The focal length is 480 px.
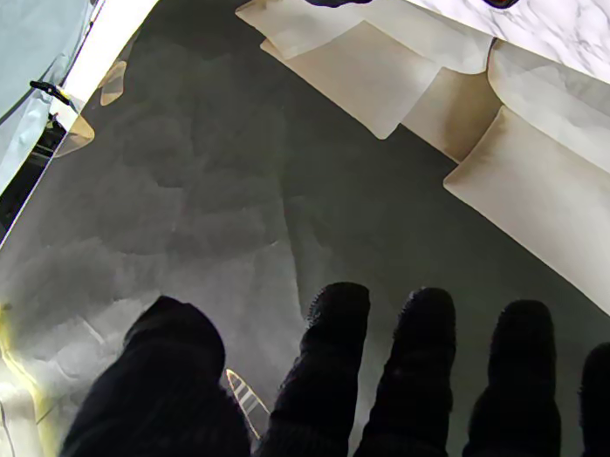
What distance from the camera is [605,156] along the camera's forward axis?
22.31 inches

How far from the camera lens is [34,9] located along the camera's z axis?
61.22 inches

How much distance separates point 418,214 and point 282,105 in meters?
0.323

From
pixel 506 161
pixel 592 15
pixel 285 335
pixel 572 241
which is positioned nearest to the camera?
pixel 592 15

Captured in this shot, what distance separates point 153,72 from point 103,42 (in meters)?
0.263

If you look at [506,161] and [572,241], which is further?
[506,161]

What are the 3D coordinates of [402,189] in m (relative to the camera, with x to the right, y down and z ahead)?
(0.149, -0.058, 0.712)

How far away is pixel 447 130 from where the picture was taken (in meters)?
0.712

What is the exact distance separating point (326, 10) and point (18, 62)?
1.114m

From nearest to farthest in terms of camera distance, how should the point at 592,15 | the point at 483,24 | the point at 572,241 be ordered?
the point at 592,15, the point at 483,24, the point at 572,241

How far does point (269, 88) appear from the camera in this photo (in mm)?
879

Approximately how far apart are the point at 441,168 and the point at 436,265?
0.492 ft

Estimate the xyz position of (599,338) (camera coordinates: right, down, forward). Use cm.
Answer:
(36.4, 13.6, 53.6)

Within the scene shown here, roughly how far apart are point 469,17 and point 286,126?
0.411 metres

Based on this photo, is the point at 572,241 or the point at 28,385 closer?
the point at 572,241

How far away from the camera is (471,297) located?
0.621m

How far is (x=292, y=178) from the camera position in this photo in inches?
31.51

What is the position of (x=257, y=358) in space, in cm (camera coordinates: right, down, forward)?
(-7.2, 20.6, 75.9)

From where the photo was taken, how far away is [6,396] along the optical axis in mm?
1083

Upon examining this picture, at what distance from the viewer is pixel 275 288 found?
2.500 ft

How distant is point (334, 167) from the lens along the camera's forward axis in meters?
0.772

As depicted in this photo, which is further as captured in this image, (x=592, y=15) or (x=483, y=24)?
(x=483, y=24)

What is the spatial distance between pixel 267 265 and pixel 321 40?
41.0 cm
